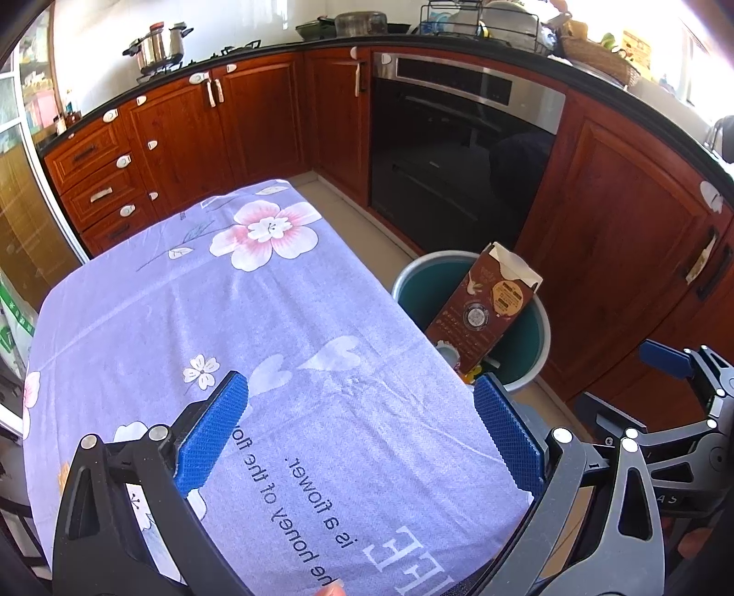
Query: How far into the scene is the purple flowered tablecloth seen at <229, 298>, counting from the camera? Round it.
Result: Approx. 30 cm.
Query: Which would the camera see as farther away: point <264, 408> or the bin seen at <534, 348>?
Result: The bin seen at <534, 348>.
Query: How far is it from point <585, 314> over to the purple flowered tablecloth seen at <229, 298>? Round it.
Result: Approx. 65 cm.
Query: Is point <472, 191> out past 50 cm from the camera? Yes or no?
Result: Yes.
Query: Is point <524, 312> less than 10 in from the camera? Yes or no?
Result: No.
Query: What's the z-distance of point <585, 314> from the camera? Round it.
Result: Approx. 46 cm.
